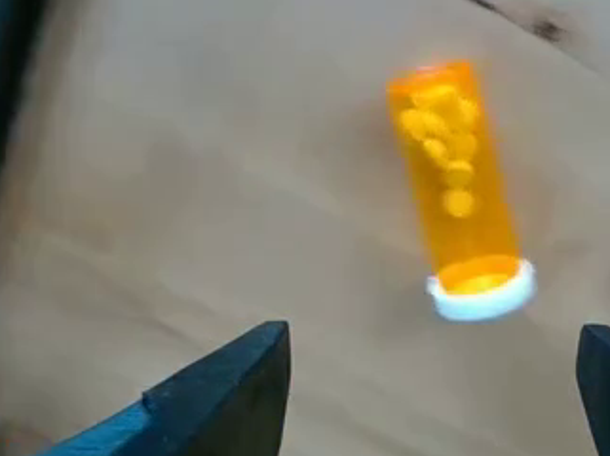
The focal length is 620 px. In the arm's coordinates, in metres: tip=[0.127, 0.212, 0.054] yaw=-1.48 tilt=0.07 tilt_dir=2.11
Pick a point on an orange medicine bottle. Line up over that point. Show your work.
Orange medicine bottle: at (453, 204)
Spot straight below the gripper: (442, 234)
Offset right in the picture ≈ 0.003 m
Offset up in the picture ≈ 0.009 m
Picture right, in the arm's axes = (cos(yaw), sin(yaw)) = (cos(-1.48), sin(-1.48)) = (0.091, -0.996)
Picture up, in the arm's axes = (-sin(yaw), cos(yaw)) = (0.996, 0.091)
Move = offset right × picture right + offset up × picture up = 0.003 × (0.091, -0.996) + 0.009 × (0.996, 0.091) = (0.009, -0.002) m
Goal = tip + move = (0.127, 0.212) + (0.009, -0.002) = (0.136, 0.210) m
Length of the move = √(0.009² + (-0.002)²) = 0.009 m
Already lined up (within 0.02 m)? 0.009 < 0.02, so yes
